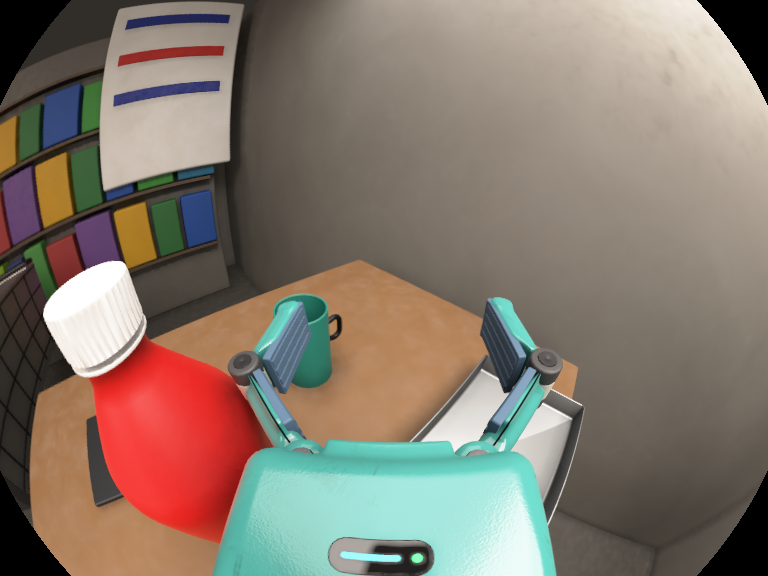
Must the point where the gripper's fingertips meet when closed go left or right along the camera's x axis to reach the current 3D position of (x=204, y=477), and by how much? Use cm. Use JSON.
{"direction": "left", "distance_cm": 6.9}

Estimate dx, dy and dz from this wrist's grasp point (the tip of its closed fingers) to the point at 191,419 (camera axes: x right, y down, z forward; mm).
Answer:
(-74, 30, -71)

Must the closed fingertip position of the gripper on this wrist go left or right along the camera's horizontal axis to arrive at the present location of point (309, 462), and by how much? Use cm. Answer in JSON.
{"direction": "left", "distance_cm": 2.2}

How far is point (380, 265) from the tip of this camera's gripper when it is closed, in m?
0.752

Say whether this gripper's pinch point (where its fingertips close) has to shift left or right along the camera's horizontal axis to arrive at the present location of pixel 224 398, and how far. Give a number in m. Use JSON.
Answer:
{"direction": "left", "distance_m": 0.072}

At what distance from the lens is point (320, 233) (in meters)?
1.075

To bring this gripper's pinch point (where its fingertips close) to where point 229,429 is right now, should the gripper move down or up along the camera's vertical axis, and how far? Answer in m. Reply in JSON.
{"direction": "down", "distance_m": 0.039}

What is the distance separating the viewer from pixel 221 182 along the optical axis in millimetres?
1928

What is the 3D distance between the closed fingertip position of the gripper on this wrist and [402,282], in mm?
474

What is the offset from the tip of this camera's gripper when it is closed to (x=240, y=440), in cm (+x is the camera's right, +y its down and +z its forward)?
(-6.3, 4.4, -5.7)

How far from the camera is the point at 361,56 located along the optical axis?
23.99 inches

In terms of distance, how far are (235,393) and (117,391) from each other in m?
0.056

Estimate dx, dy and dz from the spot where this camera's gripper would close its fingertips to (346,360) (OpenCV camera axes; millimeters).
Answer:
(-63, 94, 241)

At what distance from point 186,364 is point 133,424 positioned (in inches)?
1.42

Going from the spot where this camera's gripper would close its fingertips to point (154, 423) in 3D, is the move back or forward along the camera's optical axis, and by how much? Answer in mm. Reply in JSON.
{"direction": "back", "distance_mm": 84}

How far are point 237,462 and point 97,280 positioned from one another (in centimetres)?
8.1

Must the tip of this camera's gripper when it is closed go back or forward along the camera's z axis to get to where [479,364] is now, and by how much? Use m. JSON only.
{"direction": "forward", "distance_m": 0.202}

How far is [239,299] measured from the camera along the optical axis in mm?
1823

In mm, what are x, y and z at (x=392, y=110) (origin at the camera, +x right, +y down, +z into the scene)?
(25, -522, 629)

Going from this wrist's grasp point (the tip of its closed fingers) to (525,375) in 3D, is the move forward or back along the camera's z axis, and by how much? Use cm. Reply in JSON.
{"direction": "back", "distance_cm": 5.6}
